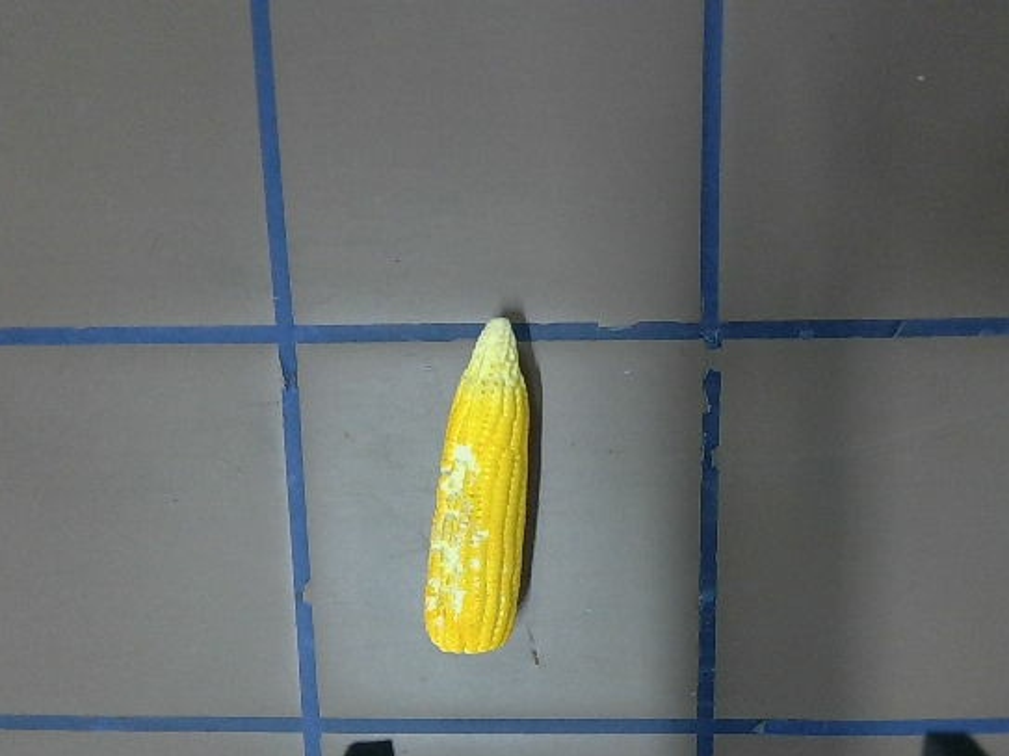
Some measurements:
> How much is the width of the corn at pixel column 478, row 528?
Just about 4.6 cm.
